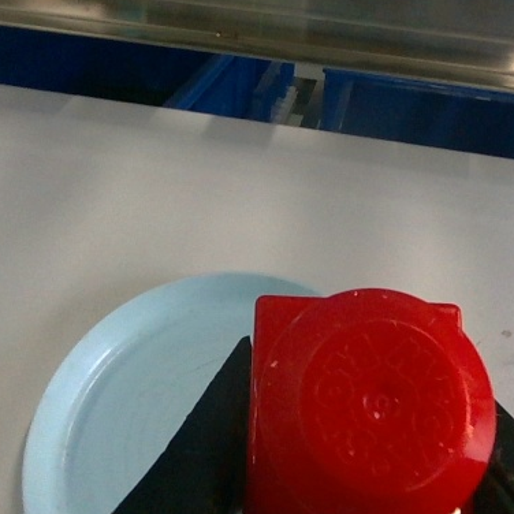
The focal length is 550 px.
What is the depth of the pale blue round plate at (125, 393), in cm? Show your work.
Actual size: about 15.2 cm
Edges: (24, 503), (237, 274)
Size in pixels = sqrt((237 - 24)^2 + (503 - 274)^2) = 313 px
Distance from the camera = focal length * actual size / size in pixels = 550 * 15.2 / 313 = 26.7 cm
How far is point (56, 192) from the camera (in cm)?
39.4
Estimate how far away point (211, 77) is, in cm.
67.7
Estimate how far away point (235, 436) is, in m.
0.073
